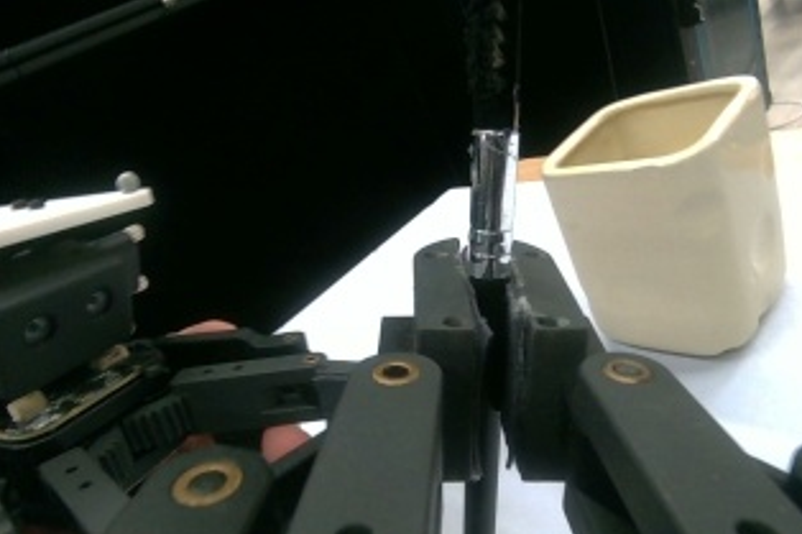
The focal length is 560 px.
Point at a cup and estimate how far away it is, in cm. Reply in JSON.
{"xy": [660, 172], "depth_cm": 21.4}
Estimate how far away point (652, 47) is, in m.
1.365
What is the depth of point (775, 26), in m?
2.873
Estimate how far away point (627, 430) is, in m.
0.063
